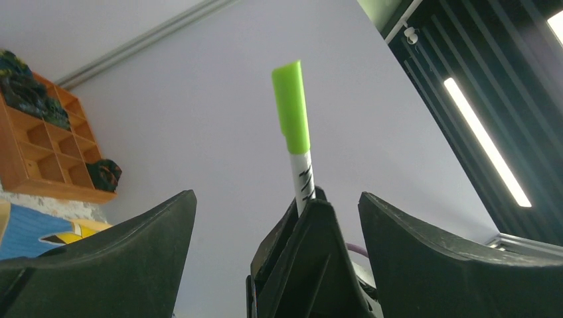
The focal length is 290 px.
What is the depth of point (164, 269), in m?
0.11
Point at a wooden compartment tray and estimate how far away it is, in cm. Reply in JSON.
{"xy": [48, 152], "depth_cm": 62.2}
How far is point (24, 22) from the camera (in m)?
0.63
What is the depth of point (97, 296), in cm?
6.9
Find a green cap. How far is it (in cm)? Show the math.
Position in the image: (286, 75)
Endpoints: (285, 66), (297, 154)
Span in the image = √((297 - 285)² + (154 - 66)²) = 89 px
True span ≈ 4.0 cm
Depth = focal length · true span / span in the image = 290 · 4.0 / 89 = 13.0 cm
